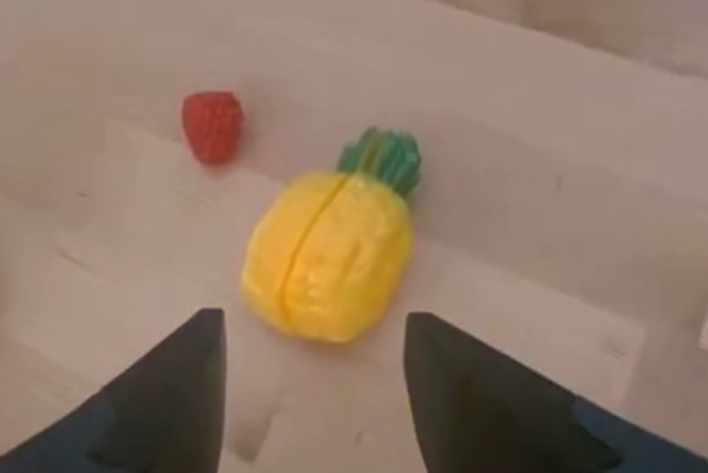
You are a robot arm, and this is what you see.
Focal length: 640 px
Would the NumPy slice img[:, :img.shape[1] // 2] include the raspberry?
Yes
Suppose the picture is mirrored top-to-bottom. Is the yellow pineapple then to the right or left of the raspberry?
Right
